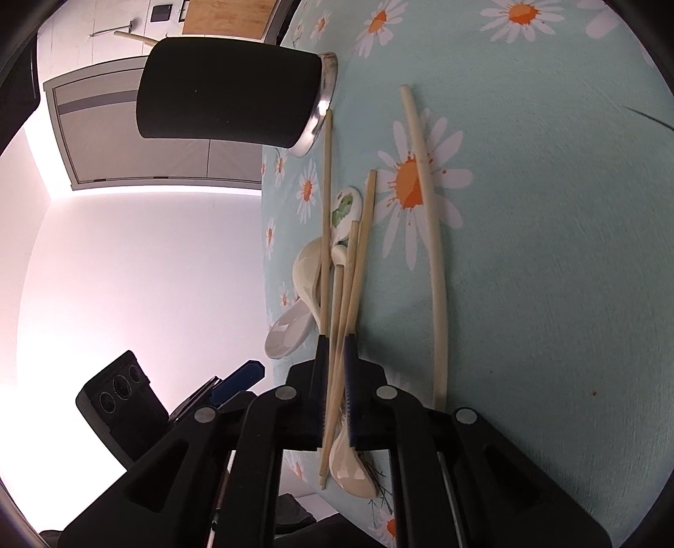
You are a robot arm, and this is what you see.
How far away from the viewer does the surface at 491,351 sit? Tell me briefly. 6.6 centimeters, roughly.
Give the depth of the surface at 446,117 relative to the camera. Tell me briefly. Around 7.8 centimeters.
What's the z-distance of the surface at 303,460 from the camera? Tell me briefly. Its depth is about 22.5 centimeters.
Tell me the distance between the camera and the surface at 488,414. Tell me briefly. The surface at 488,414 sits about 6.3 centimeters away.
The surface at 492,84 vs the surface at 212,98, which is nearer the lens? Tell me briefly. The nearer one is the surface at 492,84.
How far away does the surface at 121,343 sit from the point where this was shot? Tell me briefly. That's 101.9 centimeters.
